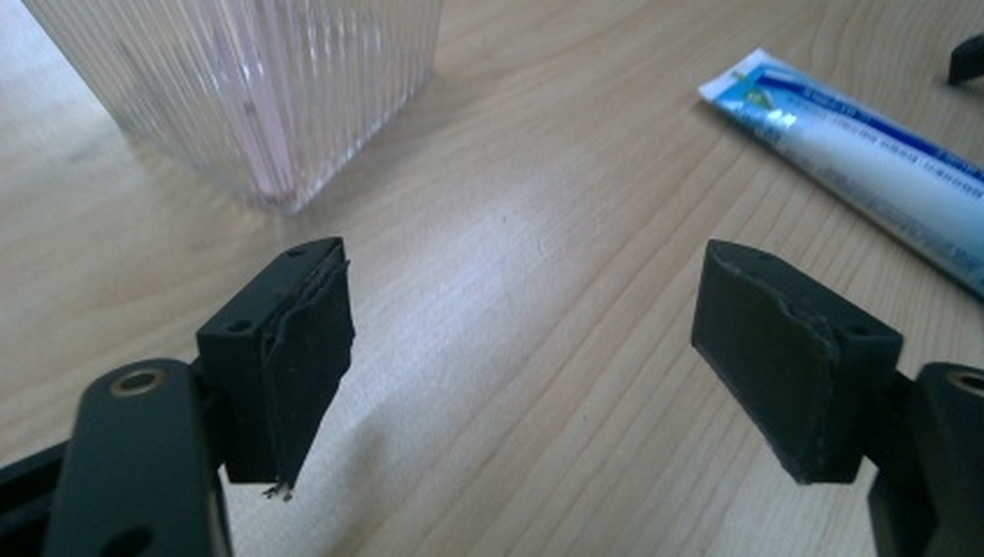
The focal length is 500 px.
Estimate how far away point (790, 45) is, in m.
0.271
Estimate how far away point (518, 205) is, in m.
0.190
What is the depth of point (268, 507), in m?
0.131
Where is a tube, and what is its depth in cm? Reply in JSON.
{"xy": [864, 158], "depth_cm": 20.1}
